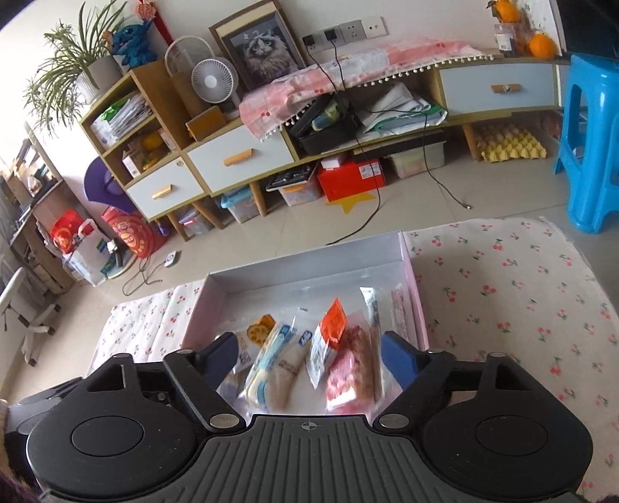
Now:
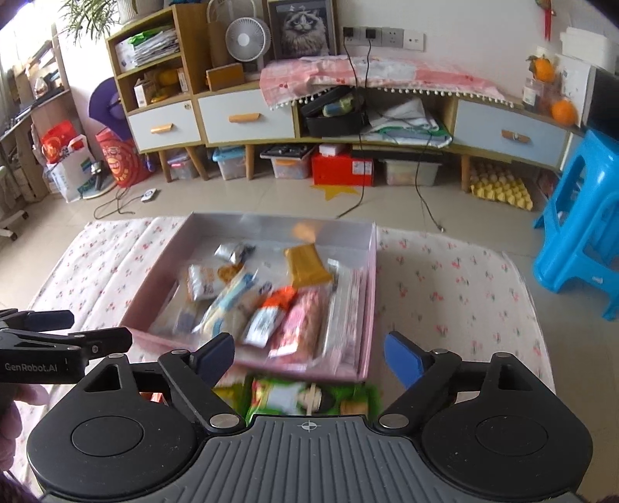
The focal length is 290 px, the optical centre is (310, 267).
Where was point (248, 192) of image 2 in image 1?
[267, 229]
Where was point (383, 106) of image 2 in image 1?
[369, 102]
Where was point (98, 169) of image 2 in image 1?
[114, 247]
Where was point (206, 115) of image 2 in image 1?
[201, 166]
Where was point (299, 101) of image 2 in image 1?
[285, 124]
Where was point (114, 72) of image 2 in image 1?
[98, 152]
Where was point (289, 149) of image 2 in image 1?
[293, 175]
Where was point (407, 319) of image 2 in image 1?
[464, 325]
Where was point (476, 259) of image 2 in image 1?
[517, 234]
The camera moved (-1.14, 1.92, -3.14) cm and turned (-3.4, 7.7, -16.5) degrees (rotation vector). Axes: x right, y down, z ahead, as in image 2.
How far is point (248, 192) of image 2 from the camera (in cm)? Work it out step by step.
Match in image 1: (267, 229)
Lens distortion: small
Without the rotation = (267, 229) rotated by (3.4, -7.7, 16.5) degrees = (242, 193)
Parallax in x = 242 - 248 = -6 px, too small to triangulate
Estimated depth ≈ 110.5 cm
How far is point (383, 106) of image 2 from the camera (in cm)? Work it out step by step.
Match in image 1: (369, 102)
Lens distortion: too large to triangulate
Estimated depth ≈ 90.2 cm
